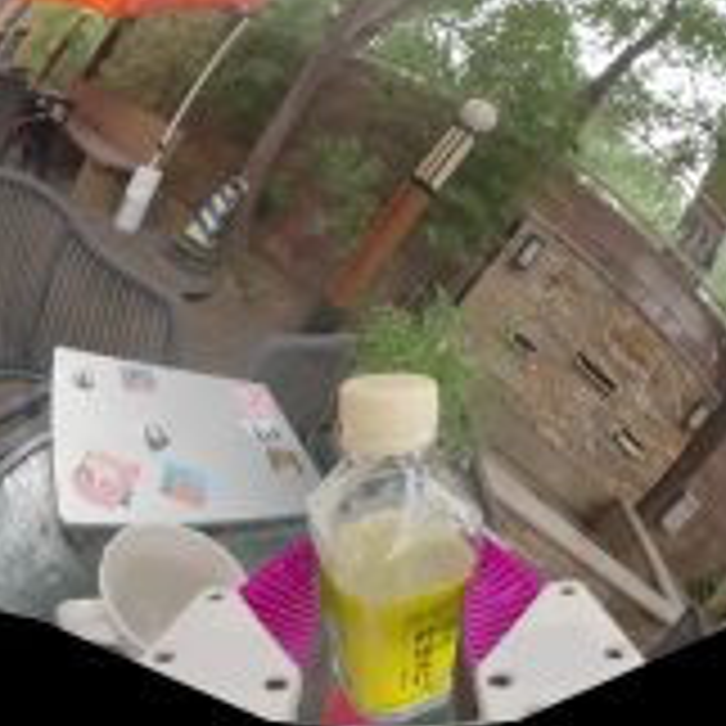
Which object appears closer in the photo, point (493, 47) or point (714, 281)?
point (493, 47)

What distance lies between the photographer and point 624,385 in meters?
2.859

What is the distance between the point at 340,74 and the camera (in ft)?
8.497

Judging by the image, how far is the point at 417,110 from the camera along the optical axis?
241.8cm

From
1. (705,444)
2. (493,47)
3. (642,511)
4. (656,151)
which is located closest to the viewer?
(493,47)

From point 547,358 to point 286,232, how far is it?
2.425m

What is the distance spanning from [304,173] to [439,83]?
131.5 centimetres

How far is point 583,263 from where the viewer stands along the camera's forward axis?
2.804m

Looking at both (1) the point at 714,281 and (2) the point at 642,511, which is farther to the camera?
(2) the point at 642,511

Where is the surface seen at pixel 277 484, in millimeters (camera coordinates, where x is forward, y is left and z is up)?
(423, 98, -136)

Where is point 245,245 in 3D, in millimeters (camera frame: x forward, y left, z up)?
(3144, 1005, 993)

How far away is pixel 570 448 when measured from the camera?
121.62 inches

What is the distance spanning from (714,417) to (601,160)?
2.630 metres

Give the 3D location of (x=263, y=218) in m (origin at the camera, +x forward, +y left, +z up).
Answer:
(3.164, 0.868, 1.239)

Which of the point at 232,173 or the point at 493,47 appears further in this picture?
the point at 232,173

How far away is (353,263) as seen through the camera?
7.983 feet

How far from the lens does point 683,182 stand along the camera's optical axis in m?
2.329

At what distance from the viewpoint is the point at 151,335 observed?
0.696m

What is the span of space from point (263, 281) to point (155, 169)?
1382 mm

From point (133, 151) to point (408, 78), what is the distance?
7.544 feet

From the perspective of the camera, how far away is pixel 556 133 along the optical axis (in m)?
2.165

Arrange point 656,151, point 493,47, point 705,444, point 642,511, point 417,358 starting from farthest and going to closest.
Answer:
point 642,511, point 705,444, point 656,151, point 493,47, point 417,358

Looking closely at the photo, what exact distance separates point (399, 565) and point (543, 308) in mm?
3272
